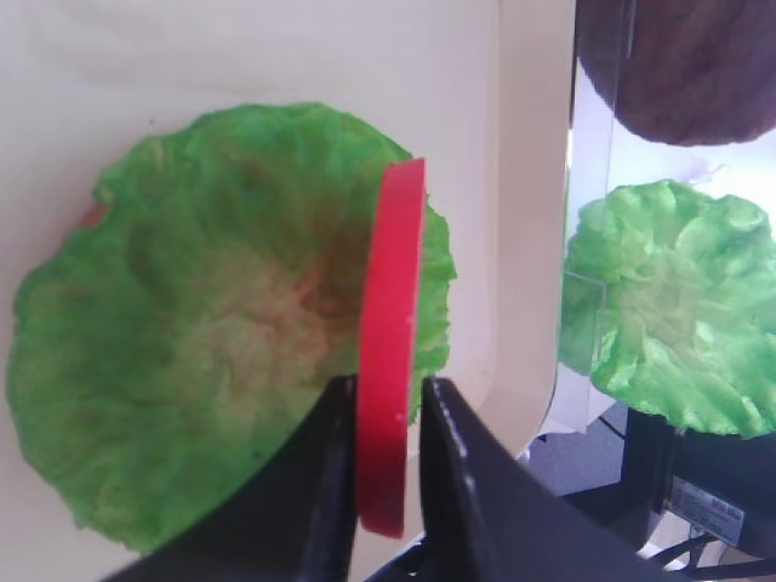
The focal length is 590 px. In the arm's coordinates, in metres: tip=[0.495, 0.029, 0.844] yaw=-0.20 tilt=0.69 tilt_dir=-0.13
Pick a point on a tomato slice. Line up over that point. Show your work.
Tomato slice: at (391, 365)
Spot straight below the gripper: (281, 329)
Offset right in the image ≈ -0.017 m (measured in the arm's xy plane; from this camera angle, the point appears right of the landing spot)
Offset up in the image ≈ 0.021 m (measured in the arm's xy plane; from this camera angle, the point appears below the landing spot)
Image right, in the arm's axes = (cos(yaw), sin(yaw)) = (cos(-0.20), sin(-0.20)) = (0.980, -0.199)
Image up, in the arm's axes = (-sin(yaw), cos(yaw)) = (0.199, 0.980)
Move = offset right × image right + offset up × image up = -0.017 × (0.980, -0.199) + 0.021 × (0.199, 0.980) = (-0.012, 0.024) m
New position = tip + move = (0.495, 0.029) + (-0.012, 0.024) = (0.483, 0.053) m
Length of the move = √((-0.012)² + 0.024²) = 0.027 m
Lined up before moving (within 0.02 m)? 0.027 ≥ 0.02, so no
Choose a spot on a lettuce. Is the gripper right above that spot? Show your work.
Lettuce: at (207, 352)
Spot straight below the gripper: (281, 329)
Offset right in the image ≈ -0.019 m
Offset up in the image ≈ 0.000 m
Image right, in the arm's axes = (cos(yaw), sin(yaw)) = (cos(-0.20), sin(-0.20)) = (0.980, -0.199)
Image up, in the arm's axes = (-sin(yaw), cos(yaw)) = (0.199, 0.980)
Move = offset right × image right + offset up × image up = -0.019 × (0.980, -0.199) + 0.000 × (0.199, 0.980) = (-0.019, 0.004) m
New position = tip + move = (0.495, 0.029) + (-0.019, 0.004) = (0.476, 0.033) m
Length of the move = √((-0.019)² + 0.004²) = 0.019 m
Lined up (within 0.02 m)? 0.019 < 0.02, so yes
